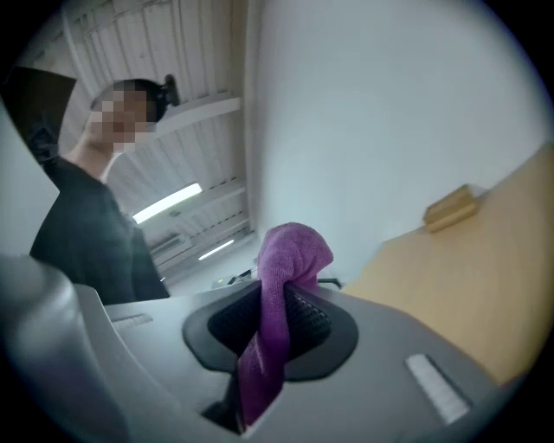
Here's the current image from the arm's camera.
the point at [203, 264] vs the cloth @ [291, 250] nearer - the cloth @ [291, 250]
the point at [315, 176] depth from viewpoint - 974 millimetres
extra camera distance the point at [389, 210] compared to the point at [364, 290] - 158 millimetres
depth reading for the point at [158, 248] - 2504 millimetres
the cloth @ [291, 250] distance from the point at [315, 176] - 978 millimetres
viewer distance to the point at [327, 158] - 801 millimetres
spatial distance the point at [158, 248] to the point at [364, 290] - 3857 millimetres
the point at [313, 117] depth from viewpoint - 712 millimetres
